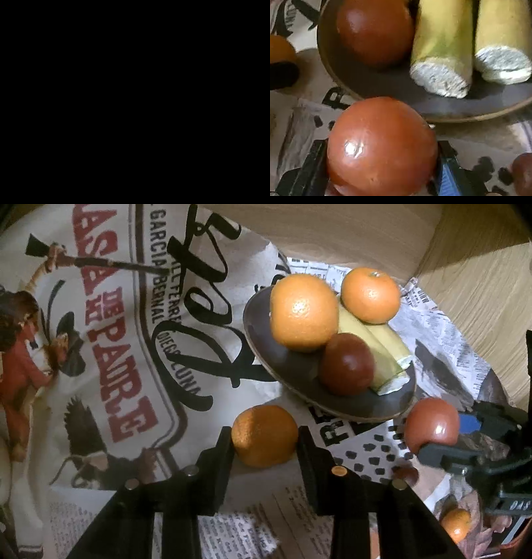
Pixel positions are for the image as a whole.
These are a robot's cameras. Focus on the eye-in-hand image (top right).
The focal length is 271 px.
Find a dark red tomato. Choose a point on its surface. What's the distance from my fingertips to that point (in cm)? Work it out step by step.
Where the fingertips would meet: at (380, 157), depth ~ 12.9 cm
Dark red tomato: at (374, 28), depth ~ 15.4 cm
Forward = object depth - fingertip depth = 15.4 - 12.9 = 2.5 cm
Right of the fingertips ~ -0.3 cm
Down from the fingertips ~ -6.8 cm
Total distance = sqrt(forward**2 + right**2 + down**2) = sqrt(2.5**2 + (-0.3)**2 + (-6.8)**2) = 7.3 cm
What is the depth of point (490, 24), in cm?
14.3
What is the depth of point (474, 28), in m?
0.16
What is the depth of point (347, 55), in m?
0.18
